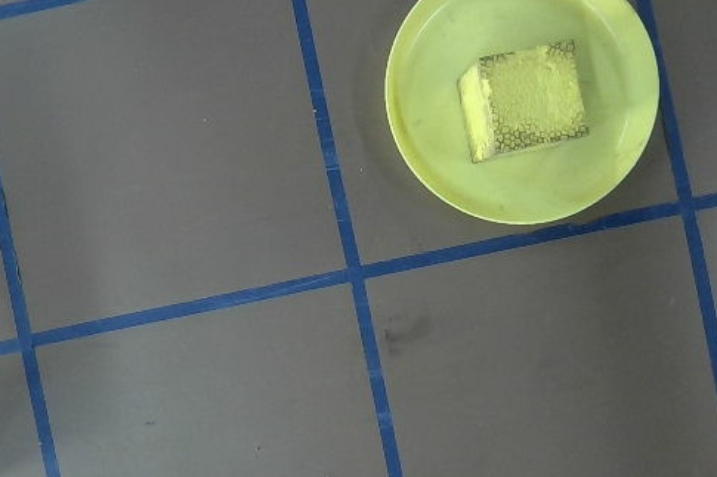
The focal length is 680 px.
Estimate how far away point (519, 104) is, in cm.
41.9
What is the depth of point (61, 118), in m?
0.492
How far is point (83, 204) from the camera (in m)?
0.492
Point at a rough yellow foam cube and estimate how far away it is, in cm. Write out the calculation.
Position in the image: (521, 99)
Edges: (513, 52), (532, 147)
Size in pixels = √((532 - 513)² + (147 - 52)²) = 97 px
Actual size ≈ 5.9 cm
Depth = focal length · actual size / size in pixels = 680 · 5.9 / 97 = 41.4 cm
